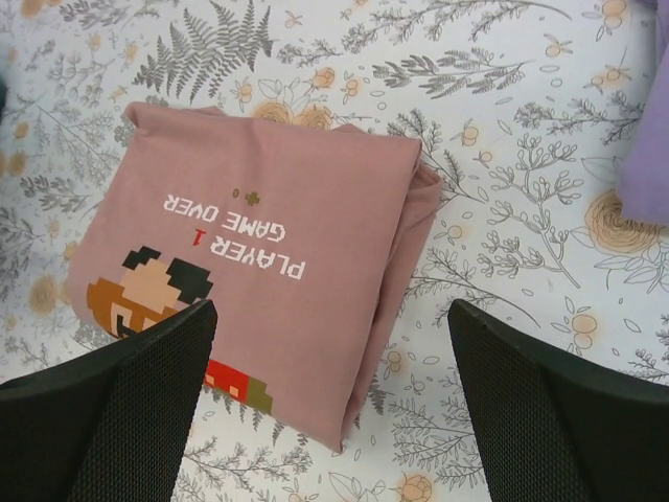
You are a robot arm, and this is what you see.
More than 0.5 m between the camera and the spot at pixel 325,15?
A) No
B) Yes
A) No
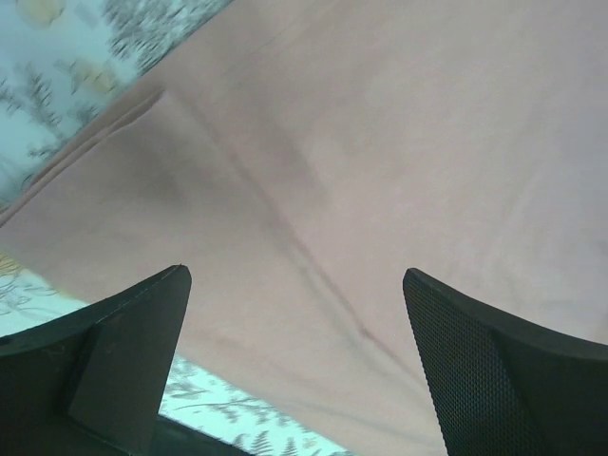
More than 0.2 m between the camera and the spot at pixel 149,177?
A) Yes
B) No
B) No
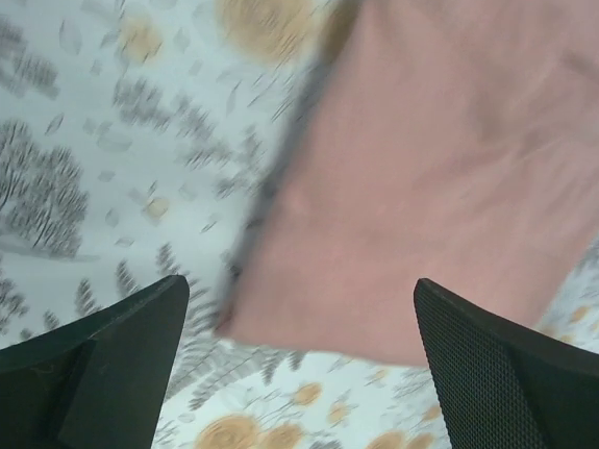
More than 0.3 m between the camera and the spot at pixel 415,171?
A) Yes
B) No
B) No
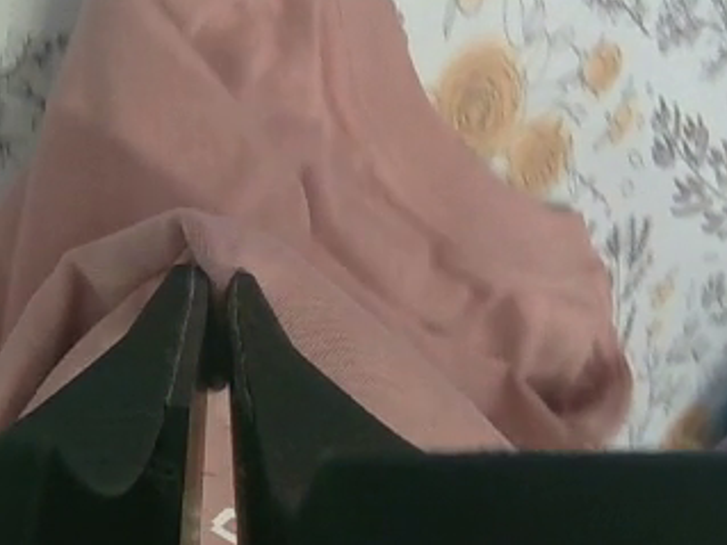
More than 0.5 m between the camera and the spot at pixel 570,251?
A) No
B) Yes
A) No
